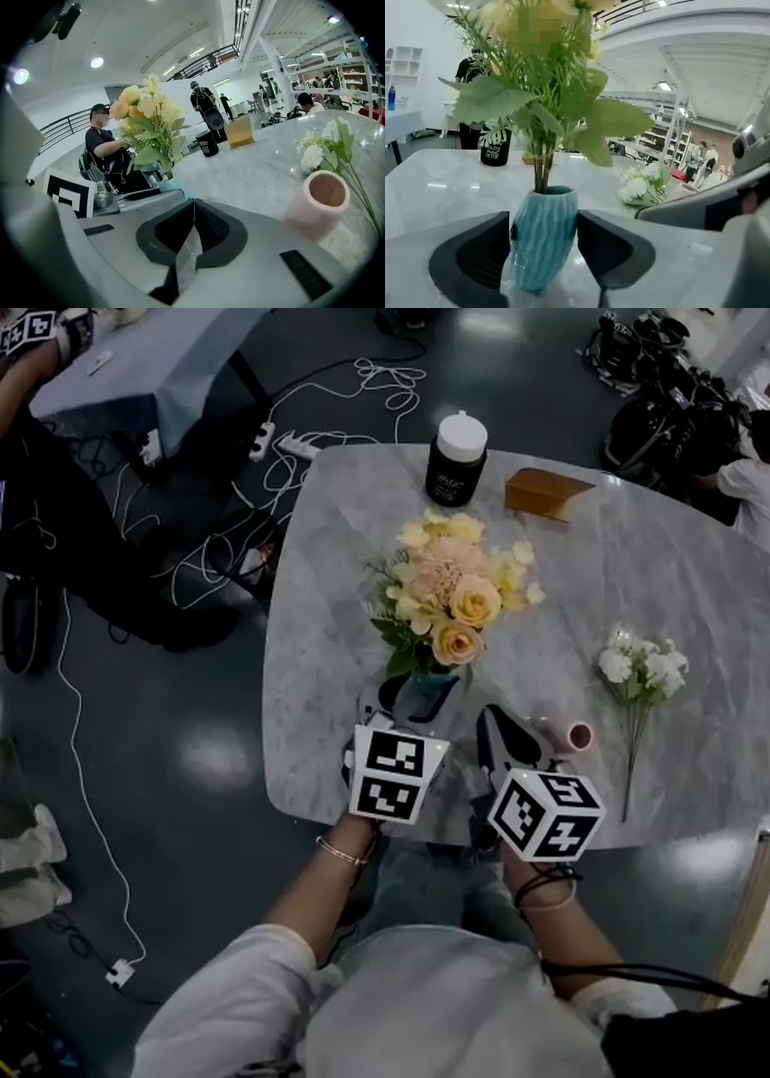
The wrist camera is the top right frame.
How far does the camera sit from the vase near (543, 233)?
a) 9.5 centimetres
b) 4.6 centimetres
a)
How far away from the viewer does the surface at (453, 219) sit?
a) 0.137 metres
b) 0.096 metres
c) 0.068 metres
a)
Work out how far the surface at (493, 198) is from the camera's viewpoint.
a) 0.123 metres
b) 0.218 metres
b)
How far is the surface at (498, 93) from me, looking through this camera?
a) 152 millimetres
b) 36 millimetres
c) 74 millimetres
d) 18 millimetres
c)
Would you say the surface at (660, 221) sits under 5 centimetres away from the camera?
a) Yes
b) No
b)
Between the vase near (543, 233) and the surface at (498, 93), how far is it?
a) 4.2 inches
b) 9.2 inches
a)
